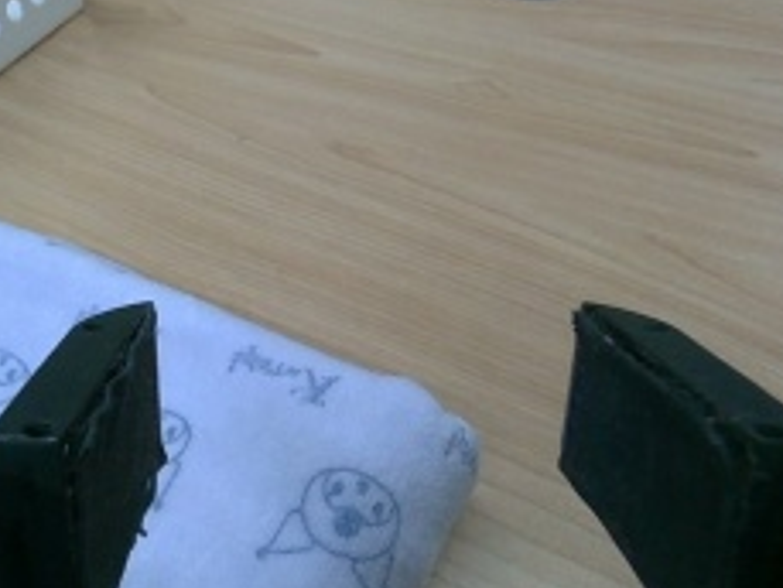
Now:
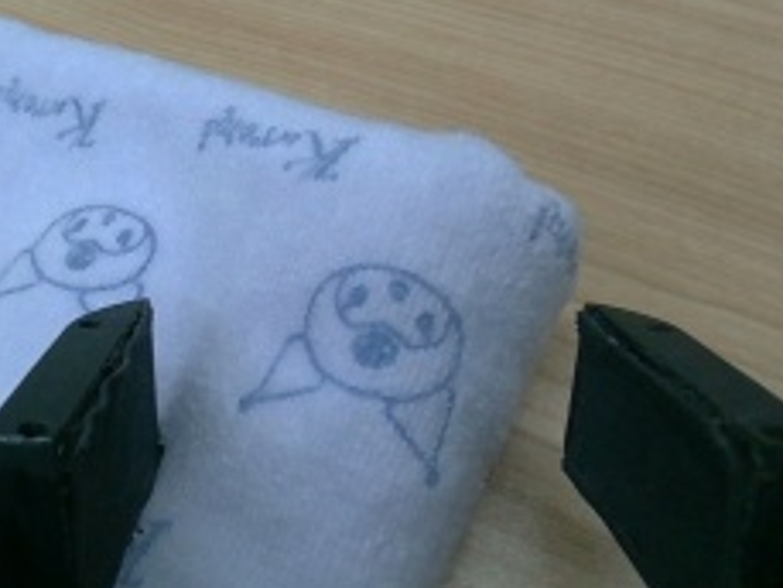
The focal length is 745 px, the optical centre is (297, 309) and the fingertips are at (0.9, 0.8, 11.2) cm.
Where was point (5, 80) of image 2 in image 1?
[86, 305]
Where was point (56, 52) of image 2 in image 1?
[126, 288]
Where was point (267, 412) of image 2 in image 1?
[275, 561]
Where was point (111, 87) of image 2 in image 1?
[166, 319]
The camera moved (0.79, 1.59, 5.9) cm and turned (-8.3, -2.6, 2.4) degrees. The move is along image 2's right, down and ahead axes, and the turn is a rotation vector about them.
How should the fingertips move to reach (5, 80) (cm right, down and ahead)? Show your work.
Match in image 1: (86, 305)
Lens distortion: small
Corrected for the turn = (86, 305) rotated by (8.3, 2.6, -2.4) degrees = (118, 205)
Shift in y = 205 − 80 = 125 px
Pixels from centre = 205 − 309 = -104 px
Depth = (focal length × move down − pixels from centre × move ahead) / shift = (745 × 1.59 − (-104) × 5.9) / 125 = (1184.55 − (-613.6)) / 125 = 1798.15 / 125 = 14.4 cm
Right of the camera = (x − centre x) × depth / focal length = (5 − 297) × 14.4 / 745 = -5.6 cm
Down from the camera = (y − centre y) × depth / focal length = (80 − 309) × 14.4 / 745 = -4.4 cm
From the fingertips = (right, down, depth) − fingertips = (-5.6, -4.4, 14.4) − (0.9, 0.8, 11.2) = (-6.5, -5.2, 3.2) cm
Between the fingers? no
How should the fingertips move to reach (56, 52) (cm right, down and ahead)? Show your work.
Match in image 1: (126, 288)
Lens distortion: small
Corrected for the turn = (126, 288) rotated by (8.3, 2.6, -2.4) degrees = (156, 186)
Shift in y = 186 − 52 = 134 px
Pixels from centre = 186 − 309 = -123 px
Depth = (focal length × move down − pixels from centre × move ahead) / shift = (745 × 1.59 − (-123) × 5.9) / 134 = (1184.55 − (-725.7)) / 134 = 1910.25 / 134 = 14.3 cm
Right of the camera = (x − centre x) × depth / focal length = (56 − 297) × 14.3 / 745 = -4.6 cm
Down from the camera = (y − centre y) × depth / focal length = (52 − 309) × 14.3 / 745 = -4.9 cm
From the fingertips = (right, down, depth) − fingertips = (-4.6, -4.9, 14.3) − (0.9, 0.8, 11.2) = (-5.5, -5.7, 3.1) cm
Between the fingers? no
